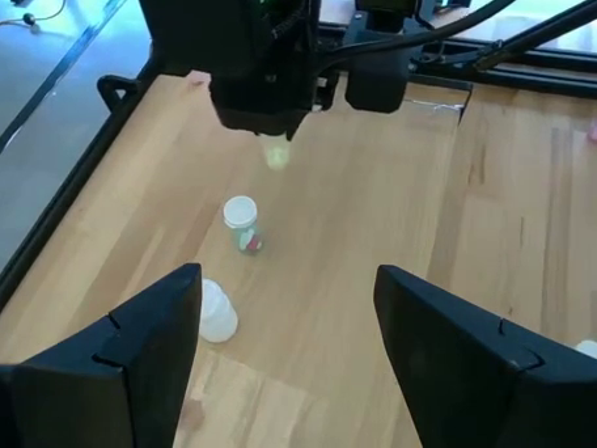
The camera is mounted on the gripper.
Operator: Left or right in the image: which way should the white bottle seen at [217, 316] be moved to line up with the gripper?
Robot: right
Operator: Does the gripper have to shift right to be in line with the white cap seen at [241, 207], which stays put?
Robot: no
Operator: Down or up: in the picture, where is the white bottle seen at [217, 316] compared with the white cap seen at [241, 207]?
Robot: down
